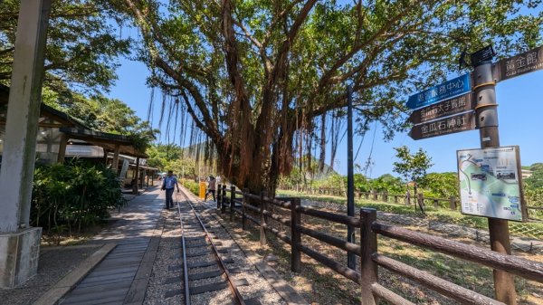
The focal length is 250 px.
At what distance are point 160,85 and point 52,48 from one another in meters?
5.43

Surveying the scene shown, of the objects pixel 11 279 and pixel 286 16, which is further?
pixel 286 16

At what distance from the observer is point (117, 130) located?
76.8 ft

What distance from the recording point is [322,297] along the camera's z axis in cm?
289

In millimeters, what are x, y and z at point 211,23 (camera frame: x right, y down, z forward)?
(-1276, -2743, 5344)

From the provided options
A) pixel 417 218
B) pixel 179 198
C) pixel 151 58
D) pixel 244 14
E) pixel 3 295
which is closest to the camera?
pixel 3 295

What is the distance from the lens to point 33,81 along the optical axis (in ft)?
10.6

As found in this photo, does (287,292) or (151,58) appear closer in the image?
(287,292)

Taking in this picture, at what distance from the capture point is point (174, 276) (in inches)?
138

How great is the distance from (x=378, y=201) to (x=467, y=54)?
41.5ft

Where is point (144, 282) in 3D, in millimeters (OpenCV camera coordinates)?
(-1630, 1671, 3232)

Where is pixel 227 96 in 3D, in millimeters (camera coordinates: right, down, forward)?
(-960, -1227, 5516)

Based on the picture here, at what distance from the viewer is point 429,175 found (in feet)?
47.2

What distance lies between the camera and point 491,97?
7.04 feet

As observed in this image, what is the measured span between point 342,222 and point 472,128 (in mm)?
1521

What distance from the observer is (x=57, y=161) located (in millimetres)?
7727

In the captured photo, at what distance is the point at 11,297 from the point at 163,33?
5.91 metres

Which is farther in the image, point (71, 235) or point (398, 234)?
point (71, 235)

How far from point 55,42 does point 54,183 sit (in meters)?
6.38

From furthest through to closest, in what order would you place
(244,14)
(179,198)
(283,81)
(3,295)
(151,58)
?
(179,198), (244,14), (151,58), (283,81), (3,295)

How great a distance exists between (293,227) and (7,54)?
1216cm

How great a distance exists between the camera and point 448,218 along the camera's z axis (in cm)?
930

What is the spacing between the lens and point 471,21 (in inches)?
225
